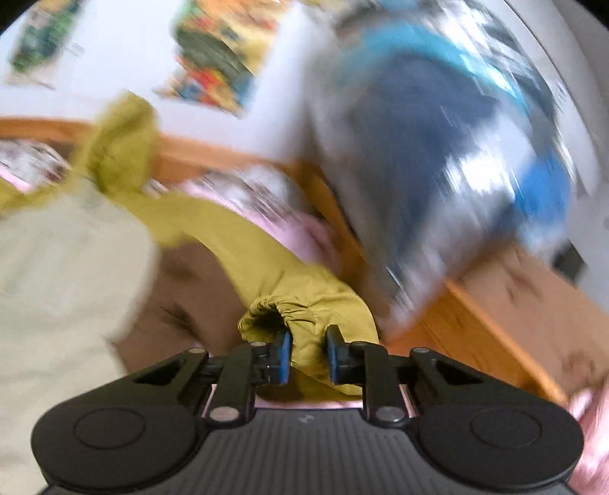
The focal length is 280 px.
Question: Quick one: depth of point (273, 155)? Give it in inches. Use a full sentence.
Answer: Point (273, 155) is at a depth of 27.7 inches.

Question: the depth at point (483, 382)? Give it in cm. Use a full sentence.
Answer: Point (483, 382) has a depth from the camera of 6.3 centimeters.

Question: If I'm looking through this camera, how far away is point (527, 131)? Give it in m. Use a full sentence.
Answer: The camera sees point (527, 131) at a depth of 0.194 meters.

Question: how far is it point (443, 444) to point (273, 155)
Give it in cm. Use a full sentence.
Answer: The vector from point (443, 444) to point (273, 155) has a length of 74.4 centimeters.

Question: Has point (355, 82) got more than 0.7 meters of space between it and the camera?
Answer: No.

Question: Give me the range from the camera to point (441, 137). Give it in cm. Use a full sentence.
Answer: Point (441, 137) is at a depth of 20.9 centimeters.

